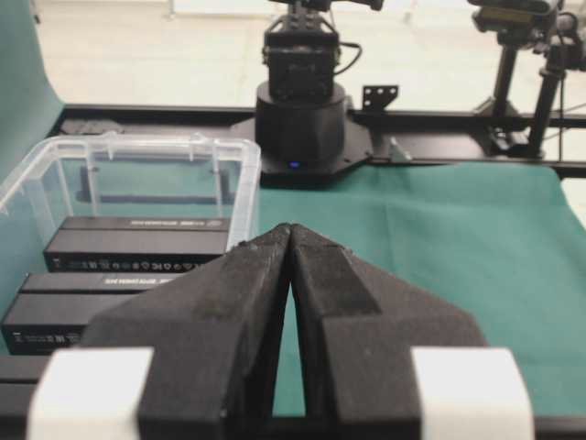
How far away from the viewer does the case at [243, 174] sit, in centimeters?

51.3 cm

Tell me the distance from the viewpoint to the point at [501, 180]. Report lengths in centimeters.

83.0 cm

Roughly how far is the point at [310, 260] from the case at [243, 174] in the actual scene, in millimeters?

393 mm

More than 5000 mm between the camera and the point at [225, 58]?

no

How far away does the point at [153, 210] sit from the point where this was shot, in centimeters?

59.8 cm

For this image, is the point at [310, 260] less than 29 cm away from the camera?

yes

